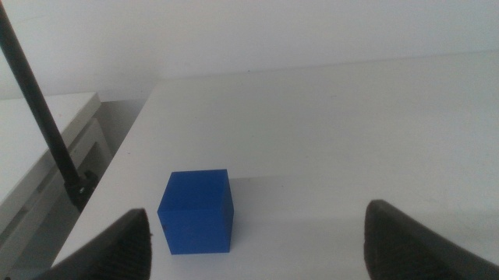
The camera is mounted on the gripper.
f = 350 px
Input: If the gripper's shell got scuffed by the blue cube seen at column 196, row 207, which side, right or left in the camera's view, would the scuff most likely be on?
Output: Left
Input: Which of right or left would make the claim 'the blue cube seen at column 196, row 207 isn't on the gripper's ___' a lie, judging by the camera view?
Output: Left
